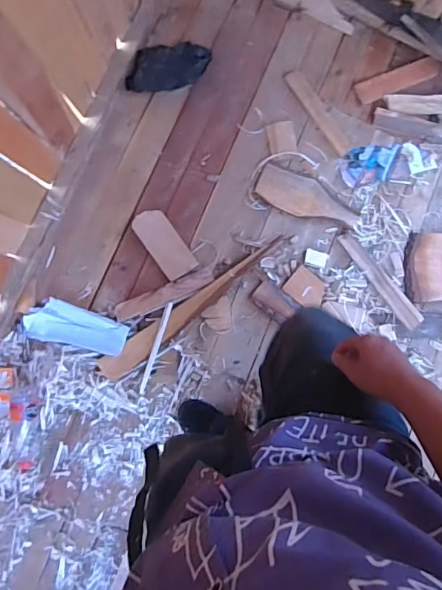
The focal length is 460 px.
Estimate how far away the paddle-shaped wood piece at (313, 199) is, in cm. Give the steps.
Opposite edges: (256, 181), (359, 218)
Actual span ≈ 33.3 cm
Span in pixels = √((359 - 256)² + (218 - 181)²) = 109 px
Depth = focal length × actual span / span in pixels = 460 × 33.3 / 109 = 140.5 cm
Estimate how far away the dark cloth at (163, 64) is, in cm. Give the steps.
Opposite edges: (128, 72), (210, 62)
Actual span ≈ 24.1 cm
Span in pixels = √((210 - 128)² + (72 - 62)²) = 83 px
Depth = focal length × actual span / span in pixels = 460 × 24.1 / 83 = 133.6 cm
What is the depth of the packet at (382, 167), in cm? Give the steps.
Opposite edges: (339, 169), (437, 159)
Actual span ≈ 31.4 cm
Span in pixels = √((437 - 339)² + (169 - 159)²) = 99 px
Depth = focal length × actual span / span in pixels = 460 × 31.4 / 99 = 145.9 cm
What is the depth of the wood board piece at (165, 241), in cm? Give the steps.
Opposite edges: (141, 212), (186, 274)
Actual span ≈ 22.0 cm
Span in pixels = √((186 - 141)² + (274 - 212)²) = 77 px
Depth = focal length × actual span / span in pixels = 460 × 22.0 / 77 = 131.4 cm
